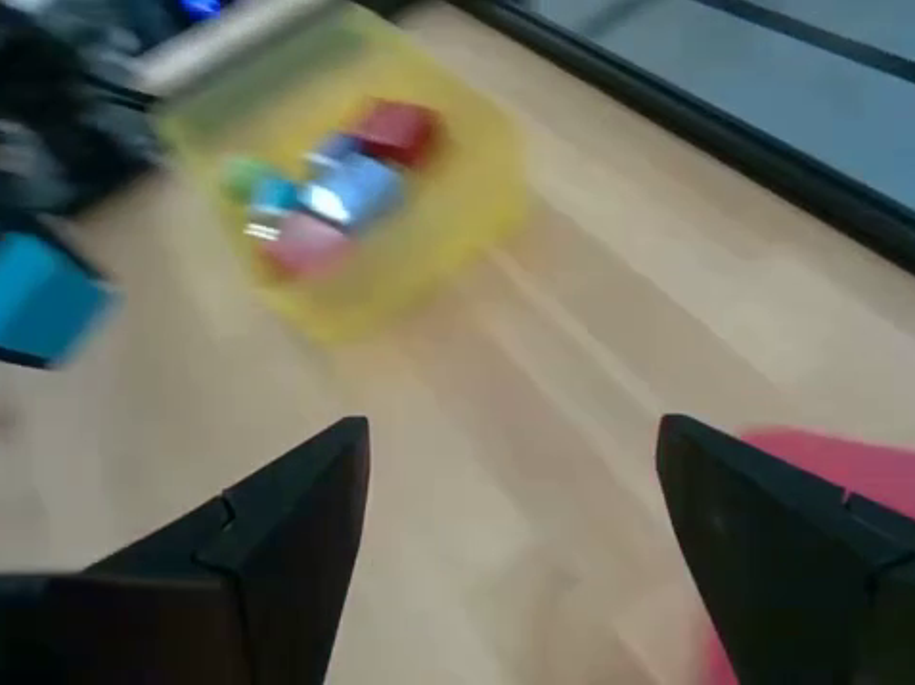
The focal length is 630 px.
Operator: If the red block at <395, 131> were moved halfway toward the teal-blue block at <29, 303>, would it then be right of the teal-blue block at <29, 303> in the camera's view? Answer in JSON.
Robot: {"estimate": "yes"}
Operator: Which way, rightward or leftward in the camera's view, must the red block at <395, 131> be slid to knock into the teal-blue block at <29, 303>? Answer in JSON.
Robot: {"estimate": "leftward"}
Operator: Assuming they are the same real size, which would fill more of this camera's frame, the teal-blue block at <29, 303> or the blue block at <353, 196>? Answer in JSON.
Robot: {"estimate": "the teal-blue block"}
Operator: Under the rule 'ignore the teal-blue block at <29, 303> unless it is the farther of it and the blue block at <353, 196> from the lens', is the teal-blue block at <29, 303> ignored? Answer in JSON.
Robot: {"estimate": "yes"}
